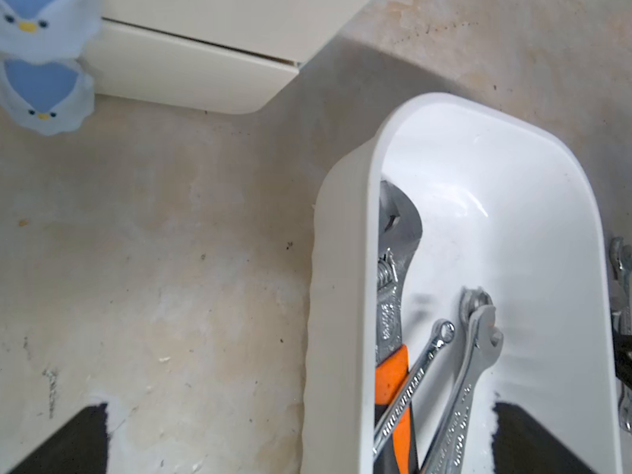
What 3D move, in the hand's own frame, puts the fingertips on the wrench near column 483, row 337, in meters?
0.104 m to the right, 0.089 m down and 0.116 m forward
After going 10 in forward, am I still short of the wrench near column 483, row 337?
no
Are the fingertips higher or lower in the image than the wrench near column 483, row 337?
lower
